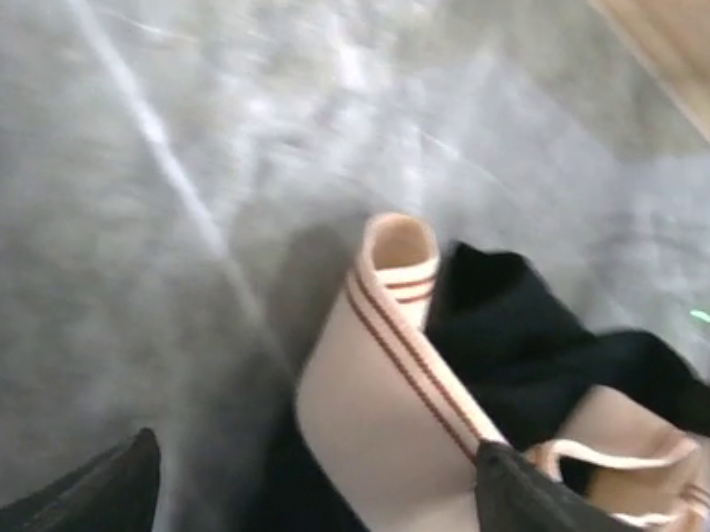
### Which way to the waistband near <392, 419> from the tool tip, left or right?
Right

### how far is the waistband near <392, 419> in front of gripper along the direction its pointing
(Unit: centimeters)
1.1 centimeters

